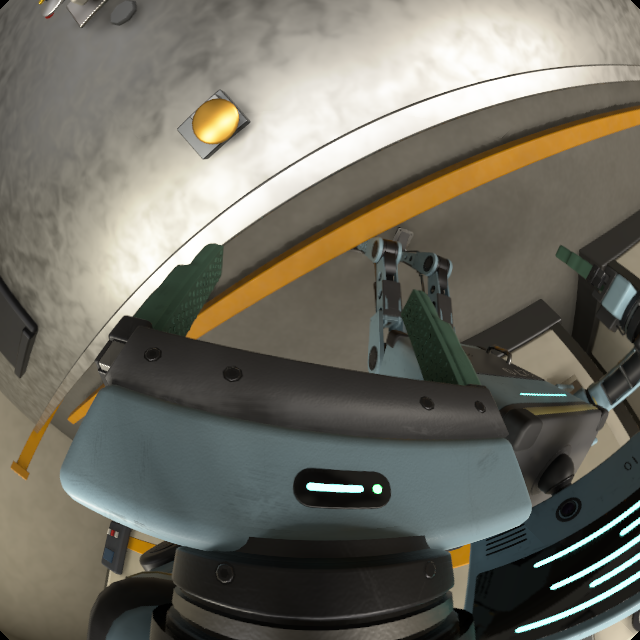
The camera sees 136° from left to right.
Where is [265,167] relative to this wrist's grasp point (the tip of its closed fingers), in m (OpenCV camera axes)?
(-0.092, -0.237, 0.249)

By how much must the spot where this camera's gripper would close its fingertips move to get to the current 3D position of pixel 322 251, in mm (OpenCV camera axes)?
(10, -237, 846)

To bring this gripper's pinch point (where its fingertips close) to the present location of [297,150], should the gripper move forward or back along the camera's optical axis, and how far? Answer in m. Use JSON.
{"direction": "forward", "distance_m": 0.234}

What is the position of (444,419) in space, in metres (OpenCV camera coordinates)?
(0.033, 0.026, 0.063)

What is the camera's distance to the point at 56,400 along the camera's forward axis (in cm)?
75.5

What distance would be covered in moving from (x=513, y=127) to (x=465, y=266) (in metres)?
0.91

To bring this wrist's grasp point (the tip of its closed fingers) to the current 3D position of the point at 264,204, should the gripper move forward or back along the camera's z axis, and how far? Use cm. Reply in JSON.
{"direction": "forward", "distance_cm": 24.3}

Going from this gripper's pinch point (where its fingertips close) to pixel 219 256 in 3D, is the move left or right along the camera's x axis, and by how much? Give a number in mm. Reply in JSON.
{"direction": "left", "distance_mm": 53}

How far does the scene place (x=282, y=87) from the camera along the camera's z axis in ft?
1.04

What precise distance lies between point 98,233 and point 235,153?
36.6 centimetres

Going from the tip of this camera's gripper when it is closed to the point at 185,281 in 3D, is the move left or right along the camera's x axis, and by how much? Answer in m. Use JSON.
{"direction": "left", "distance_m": 0.055}

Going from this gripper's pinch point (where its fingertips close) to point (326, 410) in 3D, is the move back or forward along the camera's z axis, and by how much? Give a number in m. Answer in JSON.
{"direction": "back", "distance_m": 0.093}

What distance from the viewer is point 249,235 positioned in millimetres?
1323

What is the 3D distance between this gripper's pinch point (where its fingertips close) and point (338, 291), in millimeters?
1399

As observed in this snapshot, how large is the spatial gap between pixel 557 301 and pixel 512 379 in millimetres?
2023

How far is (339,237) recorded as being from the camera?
0.96 meters

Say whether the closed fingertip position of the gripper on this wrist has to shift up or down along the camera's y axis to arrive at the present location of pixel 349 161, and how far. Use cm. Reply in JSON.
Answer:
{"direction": "up", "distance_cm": 21.7}

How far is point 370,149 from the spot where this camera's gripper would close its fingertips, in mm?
314

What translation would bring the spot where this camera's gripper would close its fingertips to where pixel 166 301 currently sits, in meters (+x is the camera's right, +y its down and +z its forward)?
(-0.056, 0.016, -0.062)

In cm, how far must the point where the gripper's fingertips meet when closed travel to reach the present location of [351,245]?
88.1
